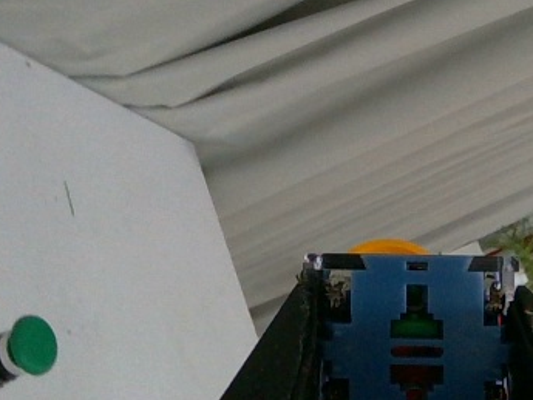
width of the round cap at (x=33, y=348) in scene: 3.0 cm
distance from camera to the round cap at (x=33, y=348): 38.1 cm
